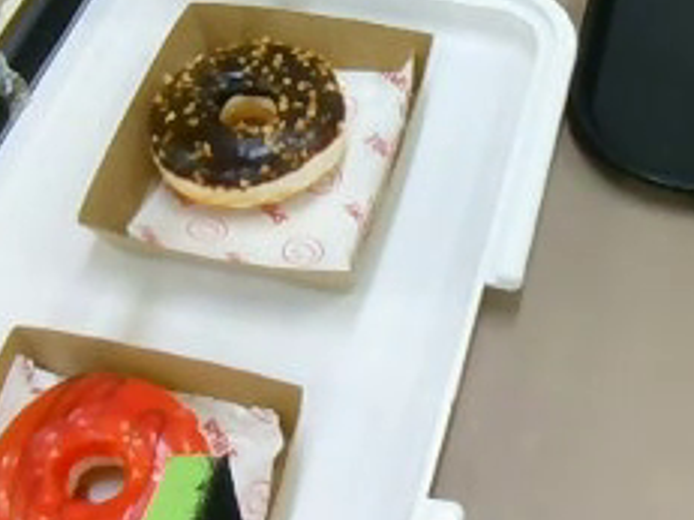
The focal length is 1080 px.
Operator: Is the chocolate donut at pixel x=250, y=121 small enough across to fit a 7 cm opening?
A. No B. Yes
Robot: A. No
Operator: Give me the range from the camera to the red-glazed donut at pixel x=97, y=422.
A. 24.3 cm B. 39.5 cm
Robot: B. 39.5 cm
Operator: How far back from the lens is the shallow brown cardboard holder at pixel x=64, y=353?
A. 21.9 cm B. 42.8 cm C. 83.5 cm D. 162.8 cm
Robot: B. 42.8 cm
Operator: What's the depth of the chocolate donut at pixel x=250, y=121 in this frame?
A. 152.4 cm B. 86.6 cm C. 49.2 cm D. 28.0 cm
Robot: C. 49.2 cm
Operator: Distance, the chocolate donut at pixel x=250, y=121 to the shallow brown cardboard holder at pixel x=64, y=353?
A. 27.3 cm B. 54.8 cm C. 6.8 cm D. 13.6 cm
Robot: D. 13.6 cm
